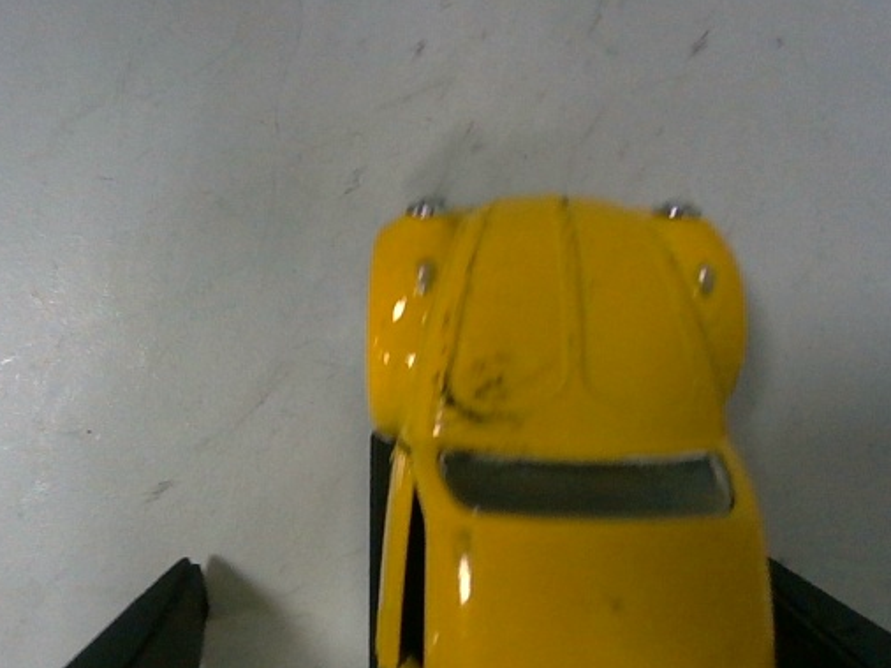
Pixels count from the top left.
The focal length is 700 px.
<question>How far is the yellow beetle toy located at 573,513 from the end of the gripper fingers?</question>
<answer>Approximately 3.5 cm.</answer>
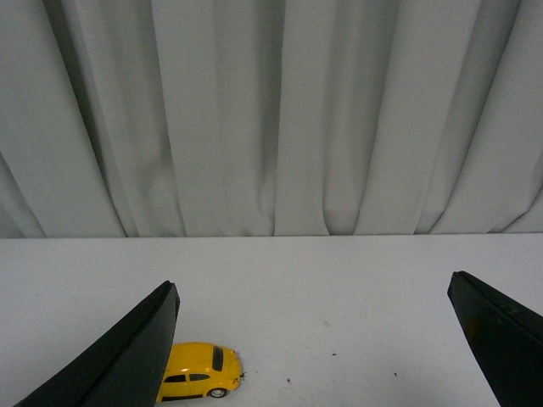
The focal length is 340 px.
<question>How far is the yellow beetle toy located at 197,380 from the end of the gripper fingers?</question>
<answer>Approximately 27.0 cm.</answer>
